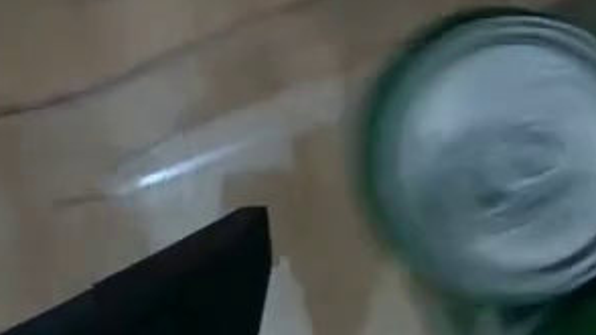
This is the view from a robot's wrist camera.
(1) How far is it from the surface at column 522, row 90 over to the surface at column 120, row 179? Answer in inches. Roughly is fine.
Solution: 7 inches
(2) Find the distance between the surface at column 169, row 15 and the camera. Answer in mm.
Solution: 256 millimetres
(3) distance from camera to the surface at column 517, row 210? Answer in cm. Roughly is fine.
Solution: 12 centimetres
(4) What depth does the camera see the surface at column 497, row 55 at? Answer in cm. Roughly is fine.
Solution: 12 centimetres
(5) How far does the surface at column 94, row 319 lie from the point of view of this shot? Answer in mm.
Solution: 73 millimetres
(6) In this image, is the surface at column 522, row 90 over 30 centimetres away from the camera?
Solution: no
